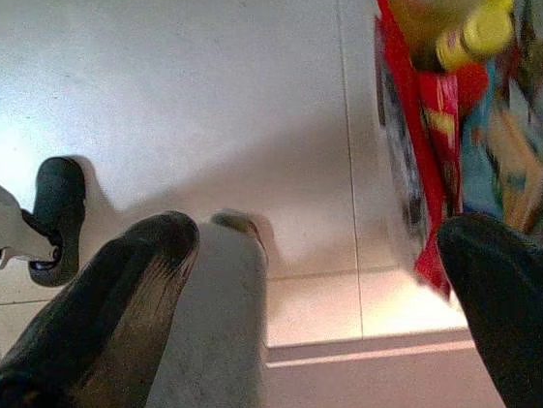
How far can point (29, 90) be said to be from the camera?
0.59 metres

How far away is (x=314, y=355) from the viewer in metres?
0.66

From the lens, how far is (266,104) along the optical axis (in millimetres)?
591

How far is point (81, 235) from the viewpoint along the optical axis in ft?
2.07

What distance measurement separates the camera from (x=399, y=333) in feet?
2.15

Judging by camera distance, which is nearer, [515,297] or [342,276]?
[515,297]

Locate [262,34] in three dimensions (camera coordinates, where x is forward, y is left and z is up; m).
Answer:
(0.572, 0.013, 0.251)

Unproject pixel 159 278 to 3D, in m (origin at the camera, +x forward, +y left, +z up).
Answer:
(0.079, 0.022, -0.015)

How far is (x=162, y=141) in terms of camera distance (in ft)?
1.97

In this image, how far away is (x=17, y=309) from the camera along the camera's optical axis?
65.7 cm

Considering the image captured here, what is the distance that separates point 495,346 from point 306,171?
0.54m

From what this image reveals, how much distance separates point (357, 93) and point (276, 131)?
136 mm

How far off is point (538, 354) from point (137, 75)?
2.000 feet

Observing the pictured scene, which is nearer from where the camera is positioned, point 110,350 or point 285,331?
point 110,350

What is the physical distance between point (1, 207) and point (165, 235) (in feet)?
1.63

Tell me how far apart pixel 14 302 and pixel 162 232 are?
707mm

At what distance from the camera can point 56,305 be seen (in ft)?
0.22

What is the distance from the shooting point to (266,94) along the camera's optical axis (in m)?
0.59

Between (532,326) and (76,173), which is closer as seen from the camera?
(532,326)

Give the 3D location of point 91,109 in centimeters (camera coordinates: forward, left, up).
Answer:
(59.4, 27.0, 14.1)

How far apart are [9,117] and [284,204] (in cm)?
43.3
